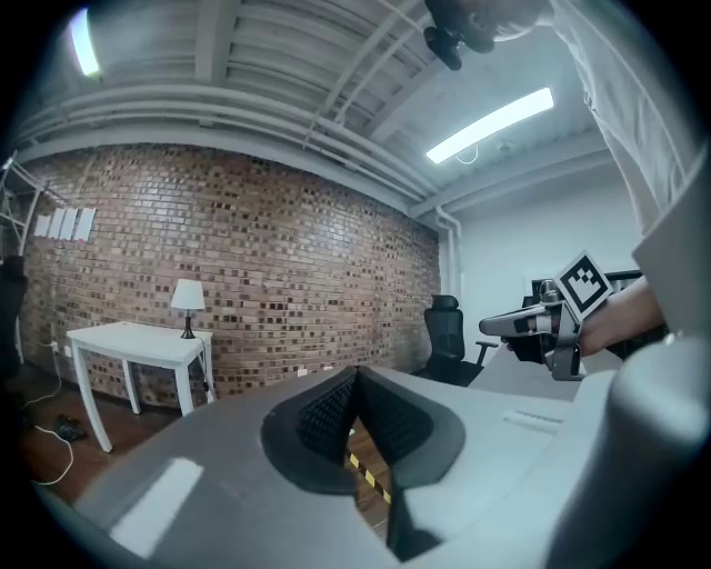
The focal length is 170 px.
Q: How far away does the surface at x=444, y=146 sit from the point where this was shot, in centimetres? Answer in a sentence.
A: The surface at x=444, y=146 appears at a camera distance of 110.8 centimetres.
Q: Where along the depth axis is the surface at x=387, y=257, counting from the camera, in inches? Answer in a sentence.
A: The z-distance from the camera to the surface at x=387, y=257 is 80.1 inches.
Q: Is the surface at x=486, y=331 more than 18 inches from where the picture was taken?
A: No.
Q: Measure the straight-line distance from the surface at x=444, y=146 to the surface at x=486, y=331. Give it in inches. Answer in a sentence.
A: Taking depth into account, the surface at x=444, y=146 and the surface at x=486, y=331 are 65.7 inches apart.
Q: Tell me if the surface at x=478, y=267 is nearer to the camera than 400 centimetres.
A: Yes.
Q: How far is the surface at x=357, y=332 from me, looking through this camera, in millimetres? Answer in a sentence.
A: In this image, the depth of the surface at x=357, y=332 is roughly 1720 millimetres.
